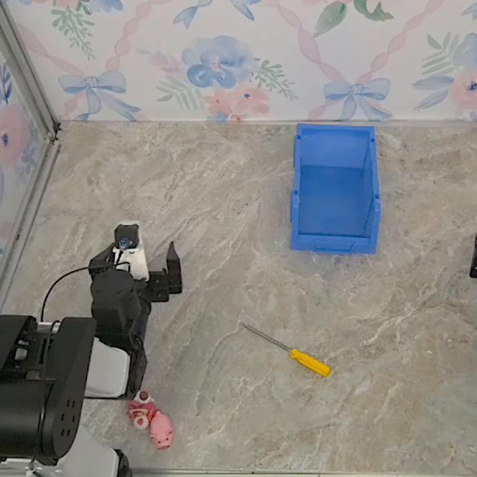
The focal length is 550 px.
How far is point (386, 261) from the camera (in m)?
1.01
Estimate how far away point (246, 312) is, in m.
0.95
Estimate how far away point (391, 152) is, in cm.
118.6
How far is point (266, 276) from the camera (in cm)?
99.4
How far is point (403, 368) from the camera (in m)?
0.89
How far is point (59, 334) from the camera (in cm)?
51.8
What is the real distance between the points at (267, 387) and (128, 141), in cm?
61.4
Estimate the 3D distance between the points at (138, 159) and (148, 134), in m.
0.07
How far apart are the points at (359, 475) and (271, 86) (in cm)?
75.2
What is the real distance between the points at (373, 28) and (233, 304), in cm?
58.4
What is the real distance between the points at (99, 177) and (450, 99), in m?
0.78
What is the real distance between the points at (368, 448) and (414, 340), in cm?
19.1
